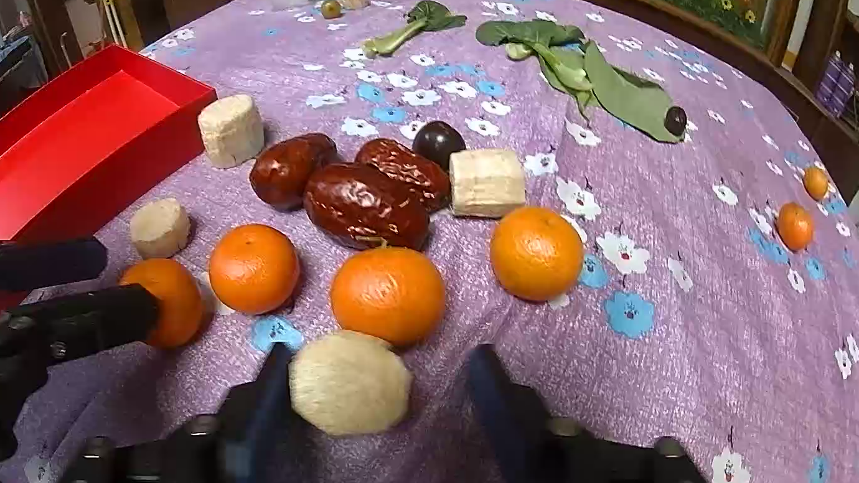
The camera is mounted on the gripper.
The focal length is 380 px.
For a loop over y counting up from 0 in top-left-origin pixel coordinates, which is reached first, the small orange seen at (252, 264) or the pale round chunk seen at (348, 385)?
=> The small orange
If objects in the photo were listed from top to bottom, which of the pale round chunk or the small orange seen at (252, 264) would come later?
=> The pale round chunk
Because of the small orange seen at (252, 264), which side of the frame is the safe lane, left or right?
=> Right
